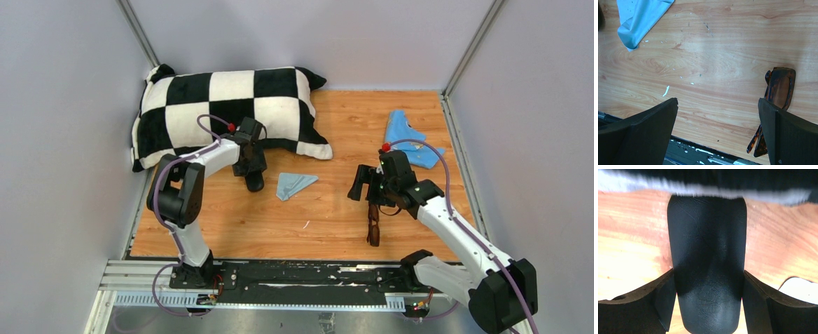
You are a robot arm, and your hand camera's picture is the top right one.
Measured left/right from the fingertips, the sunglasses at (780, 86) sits 81 mm to the right.
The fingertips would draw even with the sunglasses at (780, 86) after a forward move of 40 mm.
